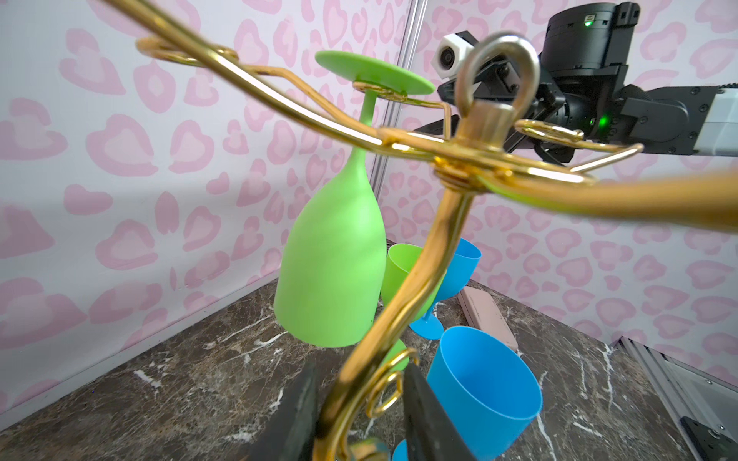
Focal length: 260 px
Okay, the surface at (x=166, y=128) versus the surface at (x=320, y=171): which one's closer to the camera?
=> The surface at (x=166, y=128), it seems.
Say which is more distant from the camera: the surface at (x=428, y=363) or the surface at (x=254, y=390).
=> The farther one is the surface at (x=428, y=363).
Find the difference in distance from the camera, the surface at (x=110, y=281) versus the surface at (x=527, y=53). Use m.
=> About 0.224 m.
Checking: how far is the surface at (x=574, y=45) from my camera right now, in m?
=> Roughly 0.260 m from the viewpoint.
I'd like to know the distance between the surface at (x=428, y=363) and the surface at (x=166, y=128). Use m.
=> The distance is about 0.480 m.
